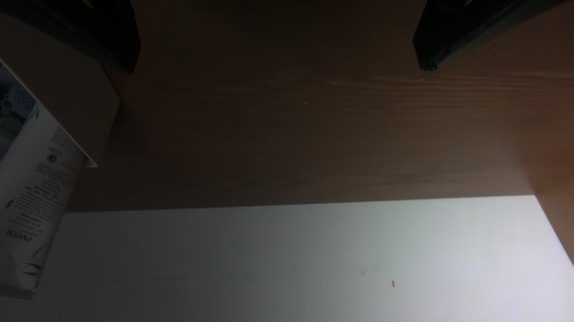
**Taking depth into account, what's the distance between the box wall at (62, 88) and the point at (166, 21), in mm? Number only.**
102

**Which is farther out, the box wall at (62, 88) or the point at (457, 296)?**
point at (457, 296)

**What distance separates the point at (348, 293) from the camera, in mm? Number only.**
525

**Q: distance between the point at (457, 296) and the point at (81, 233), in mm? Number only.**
732

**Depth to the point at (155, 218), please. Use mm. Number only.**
602

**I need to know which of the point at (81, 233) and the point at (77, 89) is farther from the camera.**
point at (81, 233)

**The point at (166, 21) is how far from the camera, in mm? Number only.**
258

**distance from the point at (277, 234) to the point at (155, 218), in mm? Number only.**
256

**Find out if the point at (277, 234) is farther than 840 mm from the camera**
Nope.

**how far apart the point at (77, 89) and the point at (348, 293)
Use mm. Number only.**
506

